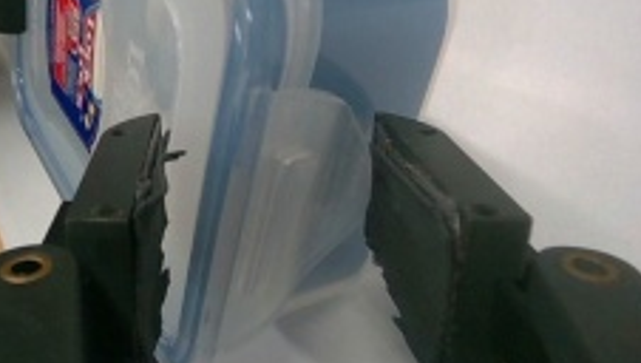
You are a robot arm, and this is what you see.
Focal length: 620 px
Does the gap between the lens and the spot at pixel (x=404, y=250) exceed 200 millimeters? no
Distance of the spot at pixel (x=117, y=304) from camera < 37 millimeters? no
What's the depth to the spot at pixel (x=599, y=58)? 149 millimeters
